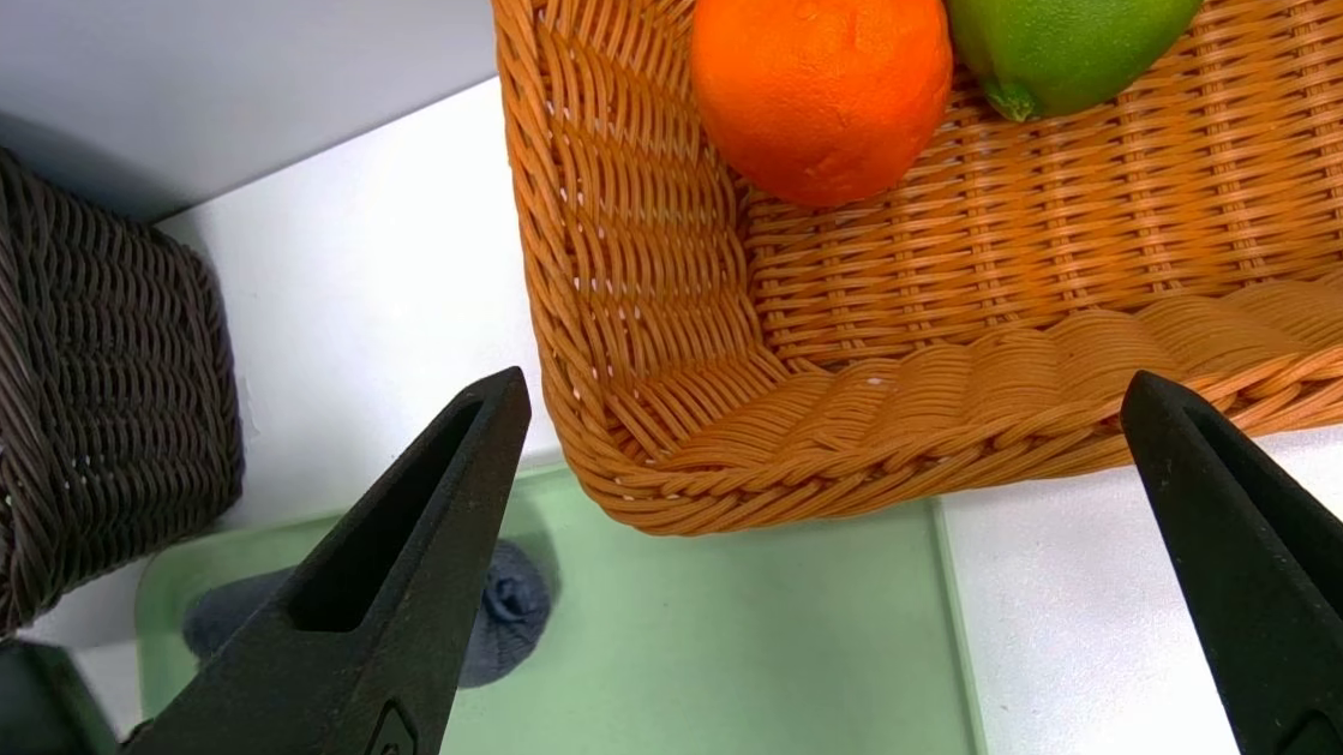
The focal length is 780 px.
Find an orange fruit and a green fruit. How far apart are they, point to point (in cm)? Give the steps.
Orange fruit: pixel (821, 67), depth: about 19.1 cm
Green fruit: pixel (1055, 49), depth: about 19.3 cm
Difference across the image: about 5.9 cm
Depth difference = 19.3 - 19.1 = 0.2 cm
Straight-line distance = sqrt(difference across the image^2 + depth difference^2) = sqrt(5.9^2 + 0.2^2) = 5.9 cm
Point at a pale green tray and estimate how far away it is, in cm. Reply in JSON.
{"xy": [735, 706], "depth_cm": 27.6}
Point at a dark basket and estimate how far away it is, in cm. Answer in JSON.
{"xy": [111, 424], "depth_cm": 30.2}
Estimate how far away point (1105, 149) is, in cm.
22.9
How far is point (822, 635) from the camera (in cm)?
26.6
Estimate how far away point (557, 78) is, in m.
0.216
